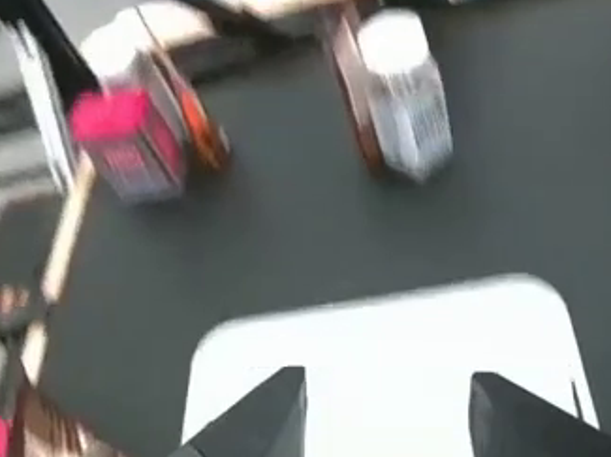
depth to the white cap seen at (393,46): 16 in
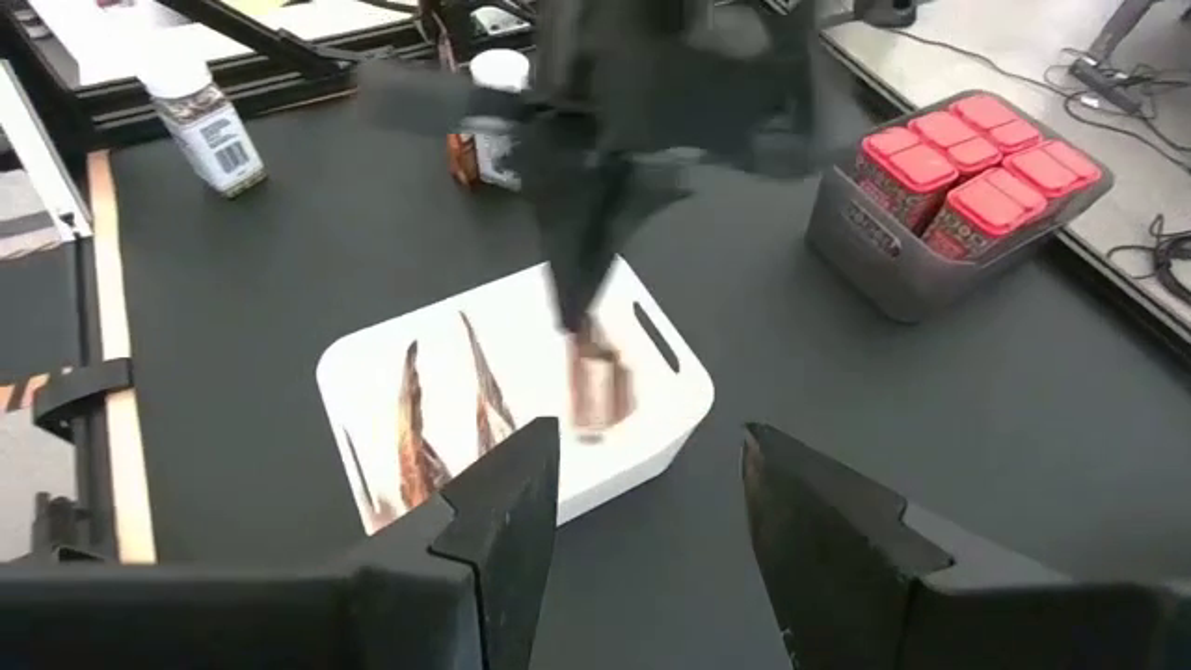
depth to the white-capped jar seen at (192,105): 18 in
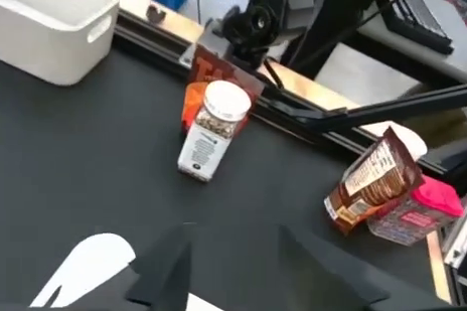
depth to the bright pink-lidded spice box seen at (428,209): 14 in
